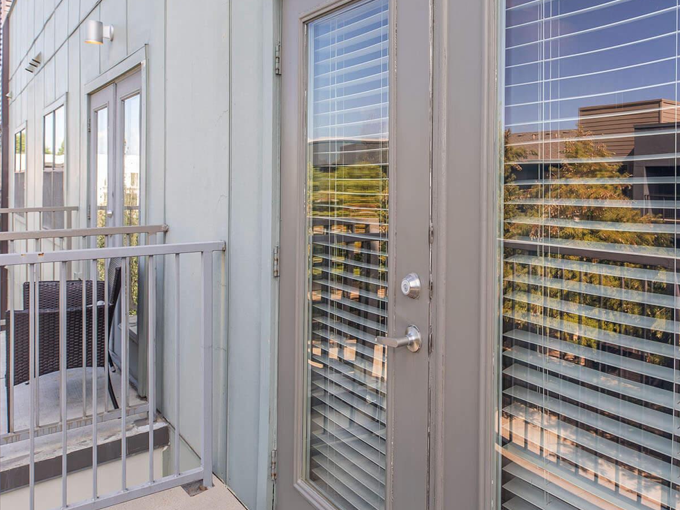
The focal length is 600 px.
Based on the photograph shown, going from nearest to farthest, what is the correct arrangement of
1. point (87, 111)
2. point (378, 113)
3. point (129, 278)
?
point (378, 113)
point (129, 278)
point (87, 111)

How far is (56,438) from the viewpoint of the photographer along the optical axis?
3.84 m

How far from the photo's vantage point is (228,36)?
9.20 feet

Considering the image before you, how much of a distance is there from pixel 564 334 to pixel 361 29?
4.12 ft

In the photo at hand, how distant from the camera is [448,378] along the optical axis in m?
1.62

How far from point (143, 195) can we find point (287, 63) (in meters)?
2.17

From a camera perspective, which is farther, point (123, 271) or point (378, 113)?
point (123, 271)

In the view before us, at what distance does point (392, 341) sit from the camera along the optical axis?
1796 mm

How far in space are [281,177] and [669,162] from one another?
1661 mm

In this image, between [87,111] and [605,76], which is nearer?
[605,76]

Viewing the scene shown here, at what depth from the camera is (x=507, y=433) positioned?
145 cm

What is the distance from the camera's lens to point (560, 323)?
1289 millimetres

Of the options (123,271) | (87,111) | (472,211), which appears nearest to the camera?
(472,211)

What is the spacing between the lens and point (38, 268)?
9.14 ft

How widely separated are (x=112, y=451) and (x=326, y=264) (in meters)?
2.14

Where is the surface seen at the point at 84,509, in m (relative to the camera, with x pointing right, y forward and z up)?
(-1.04, 2.89, -1.05)

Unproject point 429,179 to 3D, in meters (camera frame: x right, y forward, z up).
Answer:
(0.25, 1.64, 0.21)

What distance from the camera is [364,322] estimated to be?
2.04m

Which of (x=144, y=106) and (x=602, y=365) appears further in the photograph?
(x=144, y=106)

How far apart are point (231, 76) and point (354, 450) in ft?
5.60

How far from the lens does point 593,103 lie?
1162 millimetres

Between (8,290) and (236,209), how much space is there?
1369 mm

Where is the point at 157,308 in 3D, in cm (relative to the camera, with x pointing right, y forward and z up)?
(-109, 399, -31)
